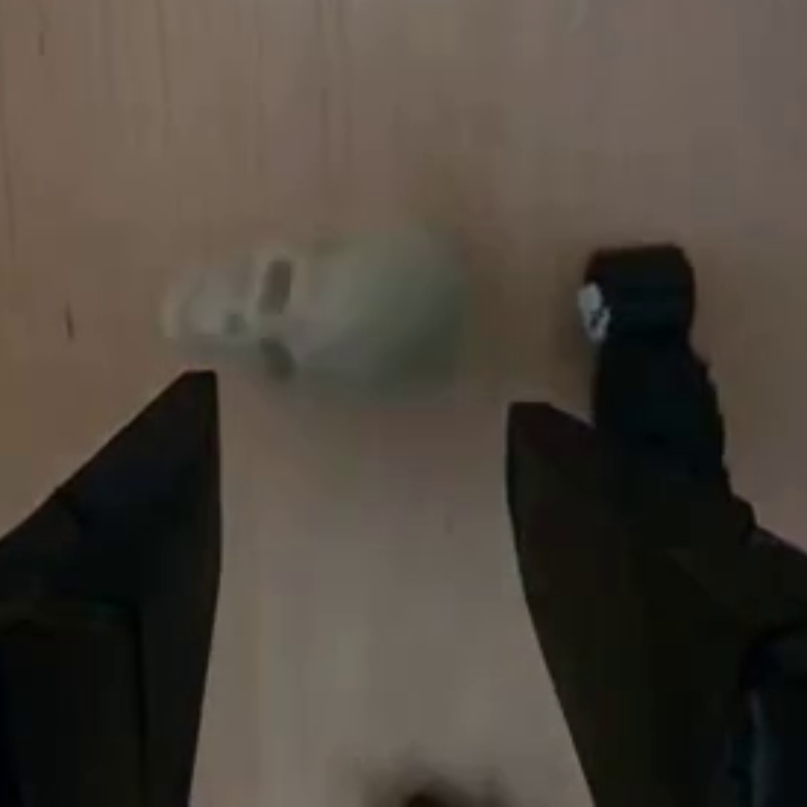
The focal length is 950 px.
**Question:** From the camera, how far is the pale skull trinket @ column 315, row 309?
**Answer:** 115 mm

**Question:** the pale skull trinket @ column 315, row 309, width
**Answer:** 18 mm

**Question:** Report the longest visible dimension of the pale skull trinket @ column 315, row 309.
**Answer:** 38 mm

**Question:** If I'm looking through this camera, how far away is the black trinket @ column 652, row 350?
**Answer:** 114 mm

